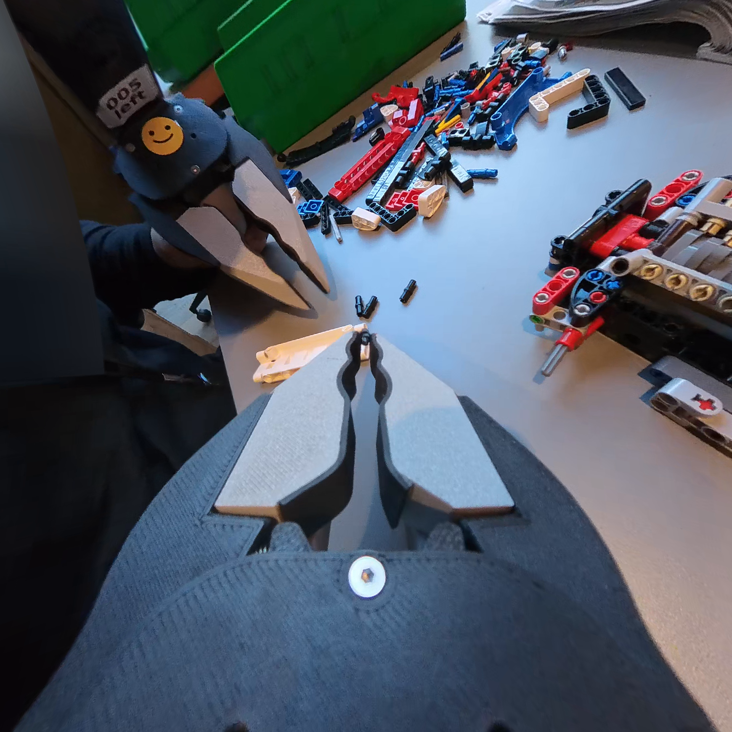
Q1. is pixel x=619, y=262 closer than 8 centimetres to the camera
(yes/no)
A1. No.

